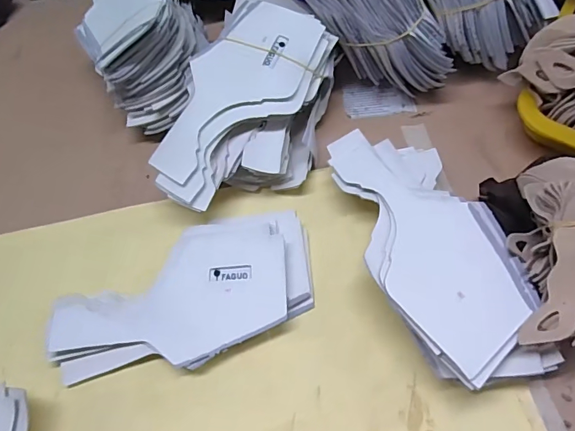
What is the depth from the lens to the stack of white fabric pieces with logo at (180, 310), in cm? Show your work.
Opposite edges: (51, 361), (305, 230)
Real size across the view ~ 23.7 cm
Apparent size = sqrt((305 - 51)**2 + (361 - 230)**2) = 286 px
Focal length ~ 440 px
Depth = focal length * real size / apparent size = 440 * 23.7 / 286 = 36.5 cm
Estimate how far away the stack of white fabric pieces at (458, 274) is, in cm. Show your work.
Opposite edges: (357, 129), (503, 377)
Real size across the view ~ 23.6 cm
Apparent size = sqrt((503 - 357)**2 + (377 - 129)**2) = 288 px
Depth = focal length * real size / apparent size = 440 * 23.6 / 288 = 36.1 cm
